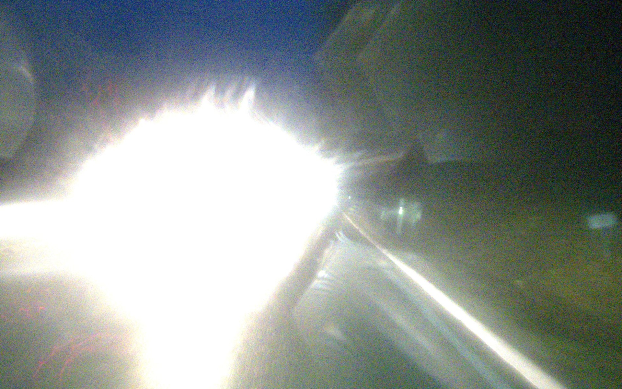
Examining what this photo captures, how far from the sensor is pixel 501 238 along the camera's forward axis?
19129 mm

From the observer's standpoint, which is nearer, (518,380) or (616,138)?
(518,380)

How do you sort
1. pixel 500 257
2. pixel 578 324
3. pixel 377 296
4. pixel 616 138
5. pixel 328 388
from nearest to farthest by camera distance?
pixel 328 388 < pixel 578 324 < pixel 377 296 < pixel 500 257 < pixel 616 138

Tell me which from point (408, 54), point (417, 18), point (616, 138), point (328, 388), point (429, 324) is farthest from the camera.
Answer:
point (408, 54)

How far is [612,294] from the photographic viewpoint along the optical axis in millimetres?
11688

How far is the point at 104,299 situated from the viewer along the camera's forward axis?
13320 mm

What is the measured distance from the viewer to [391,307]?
41.9ft

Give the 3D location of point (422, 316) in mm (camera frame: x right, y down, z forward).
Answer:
(1241, 1366, 12112)

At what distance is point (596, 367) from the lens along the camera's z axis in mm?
8350

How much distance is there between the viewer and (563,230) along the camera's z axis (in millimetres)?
16015

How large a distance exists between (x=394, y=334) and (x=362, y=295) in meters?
3.68

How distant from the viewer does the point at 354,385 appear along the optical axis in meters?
8.01

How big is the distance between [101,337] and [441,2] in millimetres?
25277

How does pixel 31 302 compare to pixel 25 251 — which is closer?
pixel 31 302

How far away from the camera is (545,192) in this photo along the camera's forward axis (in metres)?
20.2

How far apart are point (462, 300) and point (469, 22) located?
28.4 m

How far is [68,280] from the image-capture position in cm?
1576

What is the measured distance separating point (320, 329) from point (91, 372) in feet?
10.6

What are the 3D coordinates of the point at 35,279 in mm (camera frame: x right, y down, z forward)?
(-3892, 1258, 15808)

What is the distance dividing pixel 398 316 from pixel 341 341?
2.22 m

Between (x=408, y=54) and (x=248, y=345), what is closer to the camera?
(x=248, y=345)

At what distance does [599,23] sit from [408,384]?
18.6 meters

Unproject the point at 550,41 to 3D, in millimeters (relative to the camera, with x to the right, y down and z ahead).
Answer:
(6038, -3699, 27726)
